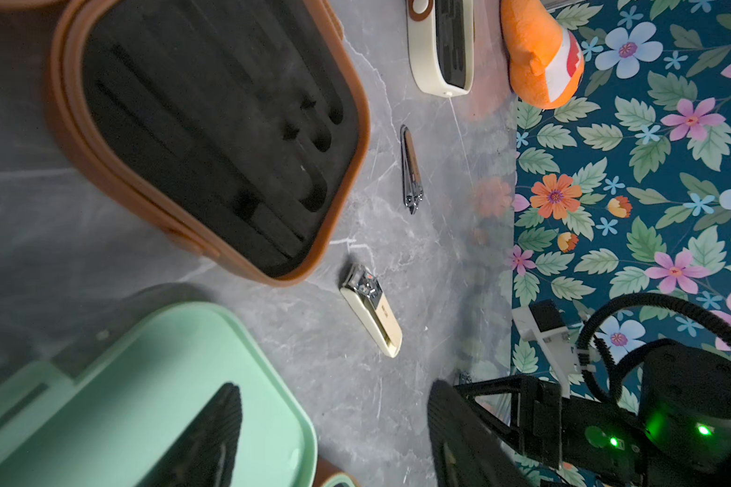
Is more or less of the mint green case at 89,434 found on the photo's right half than on its left half? -> less
Does the mint green case at 89,434 appear somewhere other than right of the photo's centre? -> yes
